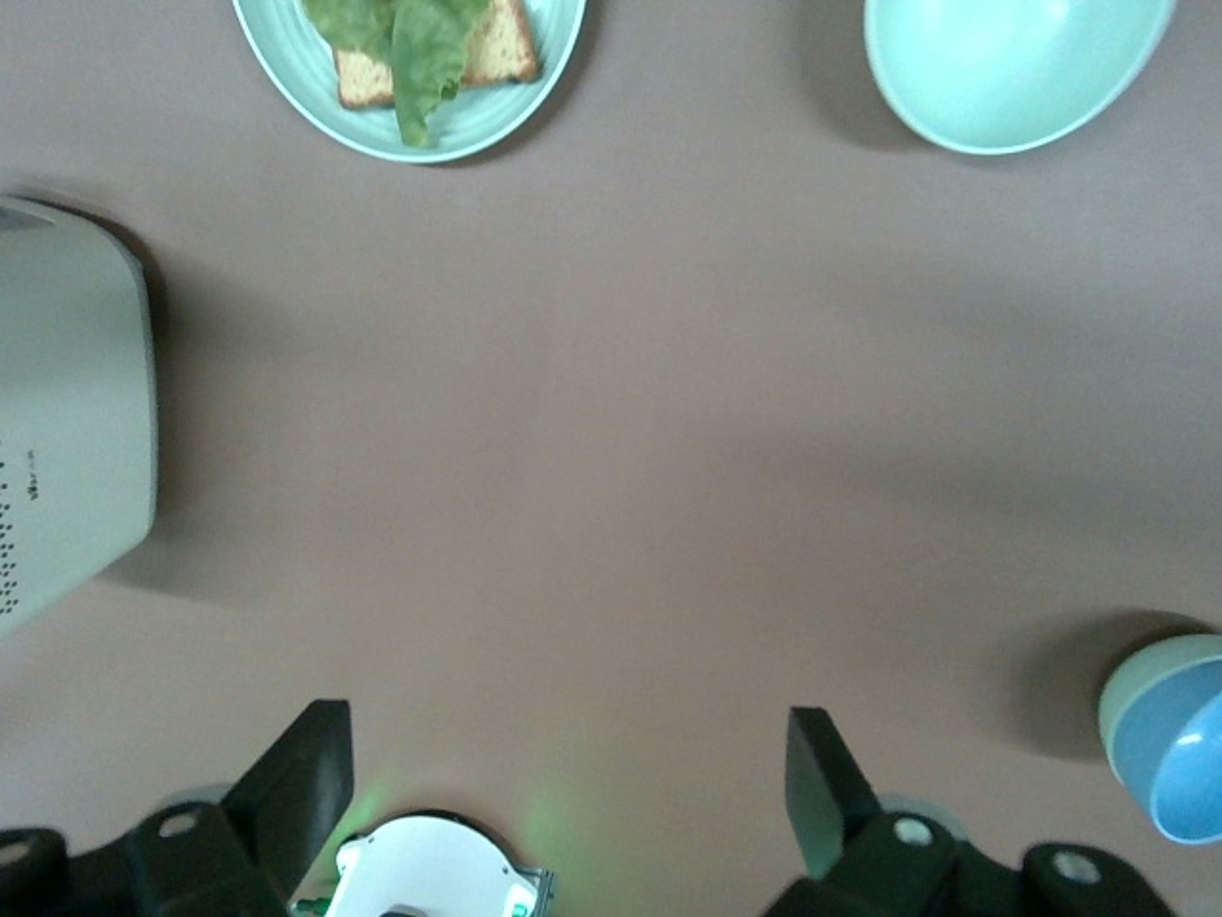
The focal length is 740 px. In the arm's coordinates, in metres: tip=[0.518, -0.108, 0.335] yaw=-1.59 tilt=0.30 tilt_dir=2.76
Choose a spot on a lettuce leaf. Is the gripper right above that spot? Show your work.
Lettuce leaf: at (430, 37)
Where the gripper would land: (655, 373)
Error right in the image ≈ -0.115 m
Error up in the image ≈ 0.190 m
Image right, in the arm's axes = (cos(yaw), sin(yaw)) = (cos(-1.59), sin(-1.59)) = (-0.019, -1.000)
Image up, in the arm's axes = (-sin(yaw), cos(yaw)) = (1.000, -0.019)
Move = error right × image right + error up × image up = -0.115 × (-0.019, -1.000) + 0.190 × (1.000, -0.019) = (0.192, 0.111) m
New position = tip + move = (0.518, -0.108) + (0.192, 0.111) = (0.710, 0.003) m
Length of the move = √(0.192² + 0.111²) = 0.222 m
Lined up (within 0.02 m)? 0.222 ≥ 0.02, so no
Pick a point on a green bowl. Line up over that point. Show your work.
Green bowl: at (990, 77)
Where the gripper would land: (655, 373)
Error right in the image ≈ 0.178 m
Error up in the image ≈ 0.165 m
Image right, in the arm's axes = (cos(yaw), sin(yaw)) = (cos(-1.59), sin(-1.59)) = (-0.019, -1.000)
Image up, in the arm's axes = (-sin(yaw), cos(yaw)) = (1.000, -0.019)
Move = error right × image right + error up × image up = 0.178 × (-0.019, -1.000) + 0.165 × (1.000, -0.019) = (0.162, -0.181) m
New position = tip + move = (0.518, -0.108) + (0.162, -0.181) = (0.680, -0.289) m
Length of the move = √(0.162² + (-0.181)²) = 0.243 m
Lined up to begin with (within 0.02 m)? 0.243 ≥ 0.02, so no
